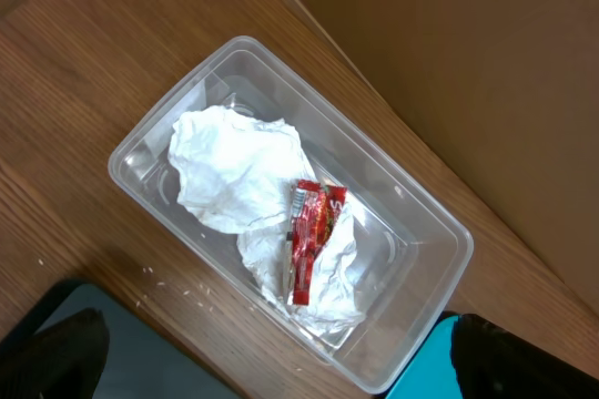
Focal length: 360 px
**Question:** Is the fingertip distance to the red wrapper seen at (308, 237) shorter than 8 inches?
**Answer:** Nope.

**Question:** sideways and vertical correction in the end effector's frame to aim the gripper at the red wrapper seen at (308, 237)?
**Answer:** 1.1 inches right, 5.3 inches down.

